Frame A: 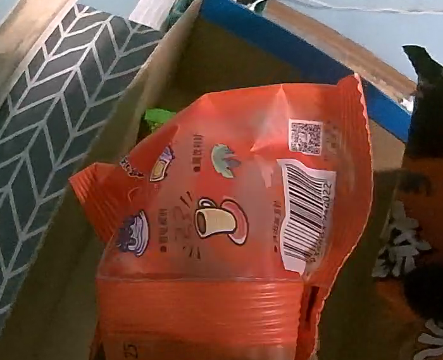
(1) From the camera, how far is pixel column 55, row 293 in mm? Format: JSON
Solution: {"answer_mm": 207}
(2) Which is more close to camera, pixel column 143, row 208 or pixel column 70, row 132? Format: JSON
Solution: {"answer": "pixel column 143, row 208"}
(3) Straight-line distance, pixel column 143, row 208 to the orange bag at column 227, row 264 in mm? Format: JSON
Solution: {"answer_mm": 25}
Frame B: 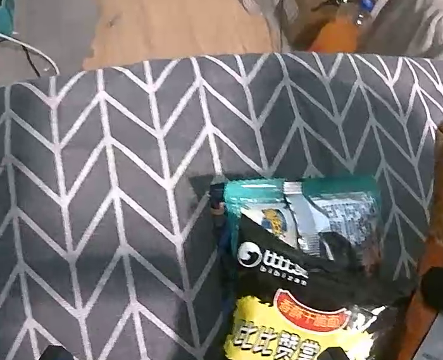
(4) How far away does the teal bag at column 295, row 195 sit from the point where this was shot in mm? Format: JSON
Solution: {"answer_mm": 193}
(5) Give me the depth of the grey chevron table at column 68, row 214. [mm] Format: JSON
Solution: {"answer_mm": 183}
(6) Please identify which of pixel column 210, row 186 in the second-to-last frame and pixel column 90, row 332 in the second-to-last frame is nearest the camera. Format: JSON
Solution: {"answer": "pixel column 210, row 186 in the second-to-last frame"}
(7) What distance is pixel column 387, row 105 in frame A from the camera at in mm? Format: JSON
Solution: {"answer_mm": 243}
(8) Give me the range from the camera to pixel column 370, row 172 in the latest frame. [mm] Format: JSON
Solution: {"answer_mm": 227}
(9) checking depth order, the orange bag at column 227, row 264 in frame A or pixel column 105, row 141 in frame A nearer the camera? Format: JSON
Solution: {"answer": "orange bag at column 227, row 264 in frame A"}
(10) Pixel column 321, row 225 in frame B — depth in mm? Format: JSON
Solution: {"answer_mm": 187}
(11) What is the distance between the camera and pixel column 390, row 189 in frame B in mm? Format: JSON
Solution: {"answer_mm": 227}
